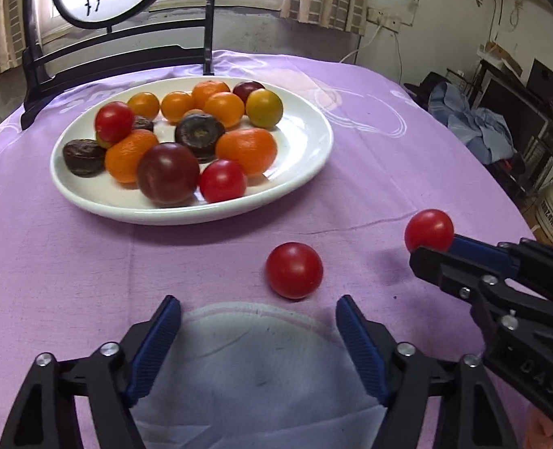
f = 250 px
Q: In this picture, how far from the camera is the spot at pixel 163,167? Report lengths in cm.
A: 13.0
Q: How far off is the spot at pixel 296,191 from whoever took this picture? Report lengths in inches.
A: 7.6
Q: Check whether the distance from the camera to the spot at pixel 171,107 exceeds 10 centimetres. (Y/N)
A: Y.
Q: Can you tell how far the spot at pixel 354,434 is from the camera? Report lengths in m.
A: 0.088
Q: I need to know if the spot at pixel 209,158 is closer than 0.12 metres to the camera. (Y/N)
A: N.
